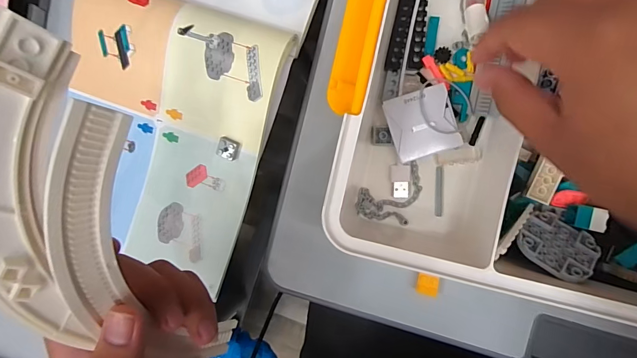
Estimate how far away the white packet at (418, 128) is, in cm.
28.1
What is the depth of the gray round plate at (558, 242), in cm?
25.5
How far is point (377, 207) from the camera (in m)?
0.30
